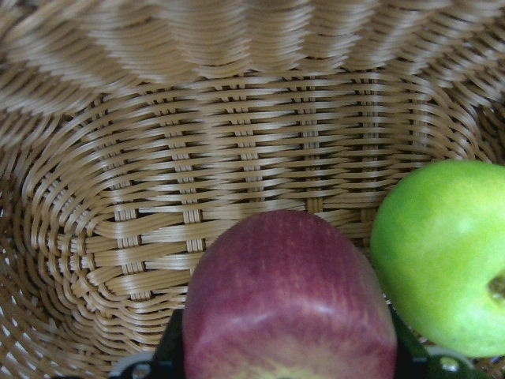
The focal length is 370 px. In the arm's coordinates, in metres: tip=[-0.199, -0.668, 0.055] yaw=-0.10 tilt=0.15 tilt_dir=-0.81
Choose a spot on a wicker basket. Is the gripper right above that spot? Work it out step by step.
Wicker basket: at (162, 121)
Spot straight below the gripper: (266, 277)
Error right in the image: about -0.050 m
Error up in the image: about 0.086 m
Image right, in the arm's axes = (cos(yaw), sin(yaw)) = (cos(-0.10), sin(-0.10)) = (0.995, -0.100)
Image up, in the arm's axes = (-sin(yaw), cos(yaw)) = (0.100, 0.995)
Move = error right * image right + error up * image up = -0.050 * (0.995, -0.100) + 0.086 * (0.100, 0.995) = (-0.041, 0.091) m
Target = tip + move = (-0.199, -0.668) + (-0.041, 0.091) = (-0.240, -0.577) m
Length of the move = sqrt((-0.041)^2 + 0.091^2) = 0.100 m
Lined up (within 0.02 m)? 0.100 >= 0.02, so no
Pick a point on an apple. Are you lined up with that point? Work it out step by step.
Apple: at (286, 303)
Spot straight below the gripper: (266, 277)
Error right in the image: about -0.005 m, ignoring height (the point only appears right of the landing spot because of the viewpoint)
Error up in the image: about 0.032 m, ignoring height (the point only appears below the landing spot because of the viewpoint)
Image right, in the arm's axes = (cos(yaw), sin(yaw)) = (cos(-0.10), sin(-0.10)) = (0.995, -0.100)
Image up, in the arm's axes = (-sin(yaw), cos(yaw)) = (0.100, 0.995)
Move = error right * image right + error up * image up = -0.005 * (0.995, -0.100) + 0.032 * (0.100, 0.995) = (-0.002, 0.032) m
Target = tip + move = (-0.199, -0.668) + (-0.002, 0.032) = (-0.201, -0.636) m
Length of the move = sqrt((-0.002)^2 + 0.032^2) = 0.032 m
Lined up (within 0.02 m)? 0.032 >= 0.02, so no
